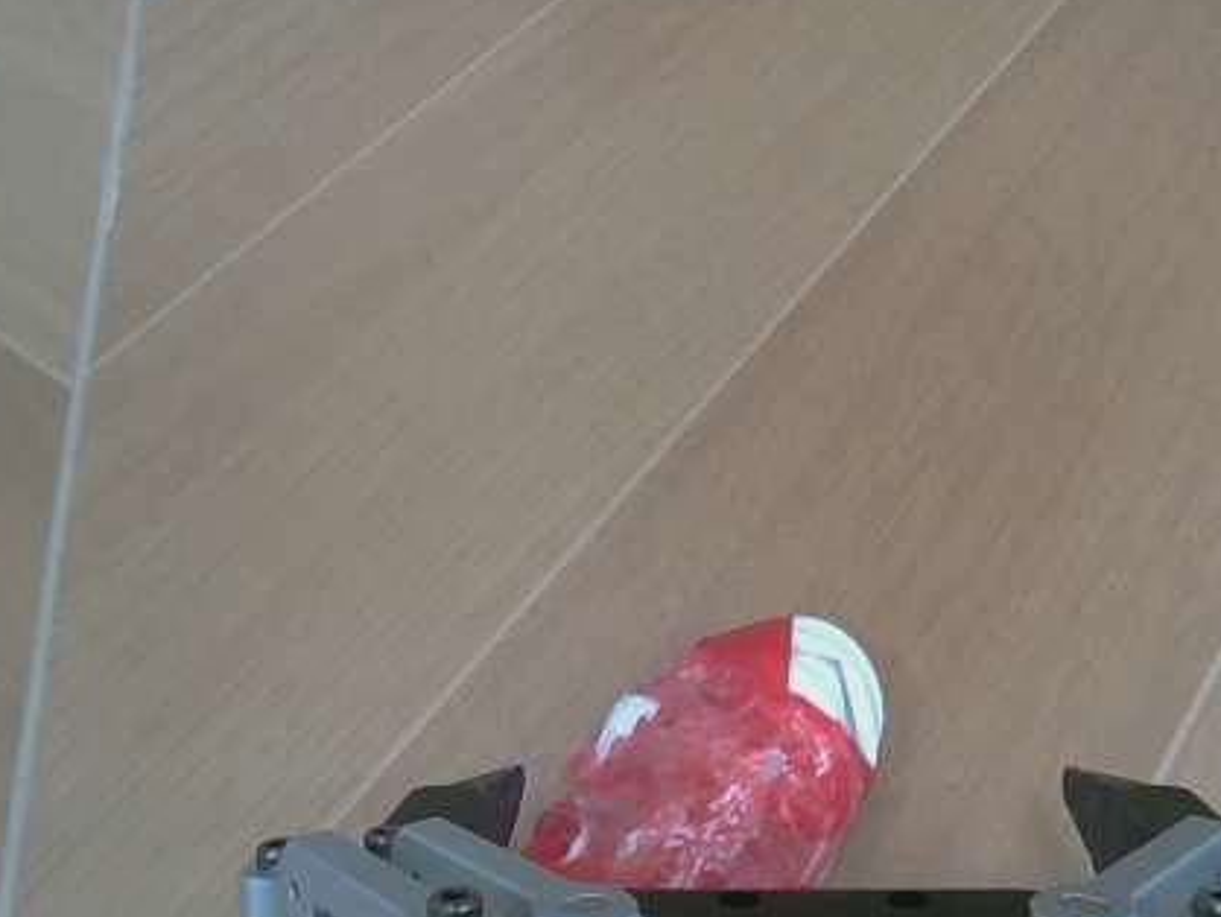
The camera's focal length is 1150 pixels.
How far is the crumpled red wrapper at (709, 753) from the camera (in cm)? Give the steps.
True size ~ 6.0 cm
Edges: (576, 753), (880, 753)
Apparent size = 880 - 576 = 304 px
Depth = focal length * true size / apparent size = 1150 * 6.0 / 304 = 22.7 cm
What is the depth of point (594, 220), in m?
0.332
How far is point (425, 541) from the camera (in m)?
0.277
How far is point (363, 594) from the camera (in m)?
0.269
